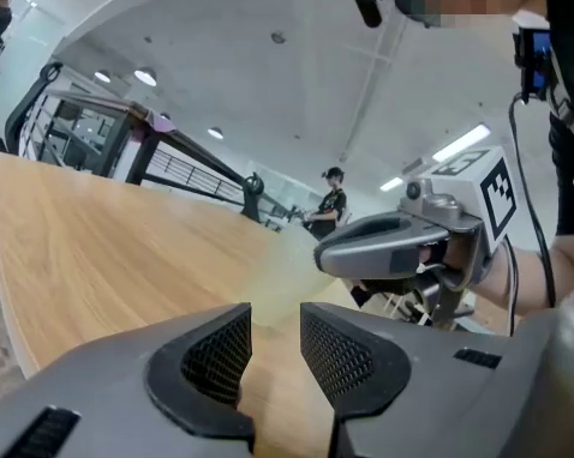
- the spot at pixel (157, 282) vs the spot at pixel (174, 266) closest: spot at pixel (157, 282)
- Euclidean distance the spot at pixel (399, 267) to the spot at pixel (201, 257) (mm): 305
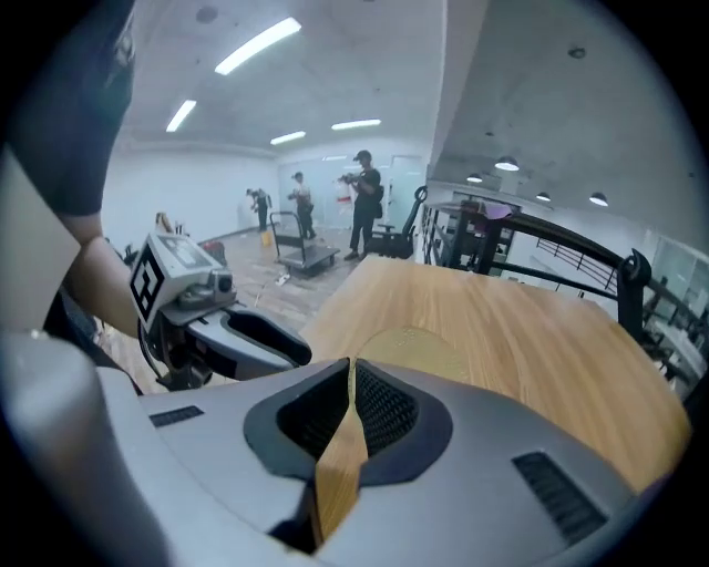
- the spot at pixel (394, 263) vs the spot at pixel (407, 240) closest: spot at pixel (394, 263)
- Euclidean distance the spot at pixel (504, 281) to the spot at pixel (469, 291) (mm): 241
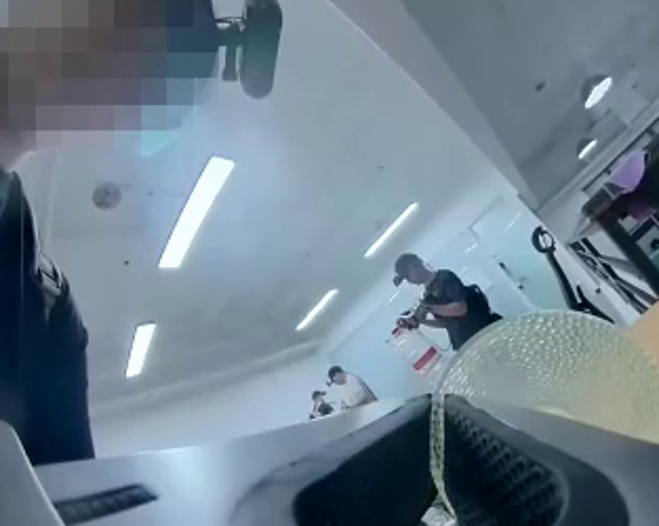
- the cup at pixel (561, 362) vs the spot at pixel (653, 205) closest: cup at pixel (561, 362)
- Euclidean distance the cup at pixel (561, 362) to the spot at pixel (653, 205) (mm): 755
